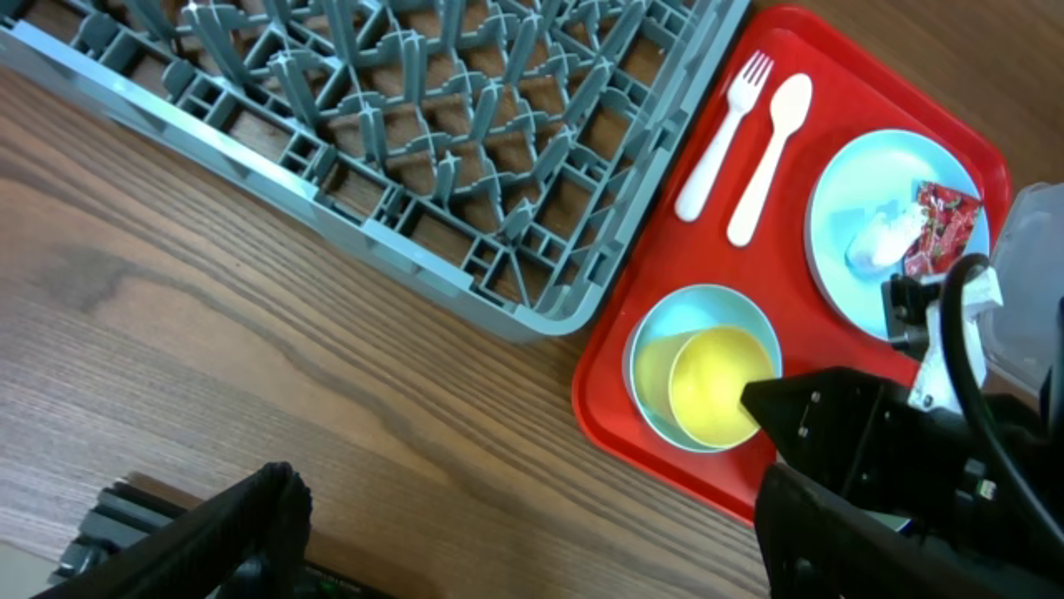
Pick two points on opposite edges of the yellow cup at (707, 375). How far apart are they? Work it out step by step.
Physical span ≈ 7.3 cm
Edges: (674, 424), (740, 328)
Apparent span = sqrt((740 - 674)^2 + (424 - 328)^2) = 116 px
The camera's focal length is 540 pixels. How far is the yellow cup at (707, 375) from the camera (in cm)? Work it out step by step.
Depth = focal length * physical span / apparent span = 540 * 7.3 / 116 = 34.0 cm
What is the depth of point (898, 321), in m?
0.280
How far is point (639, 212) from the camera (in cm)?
31.9
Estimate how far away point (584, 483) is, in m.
0.405
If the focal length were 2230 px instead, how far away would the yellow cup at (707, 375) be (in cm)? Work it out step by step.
Depth = focal length * physical span / apparent span = 2230 * 7.3 / 116 = 140.3 cm
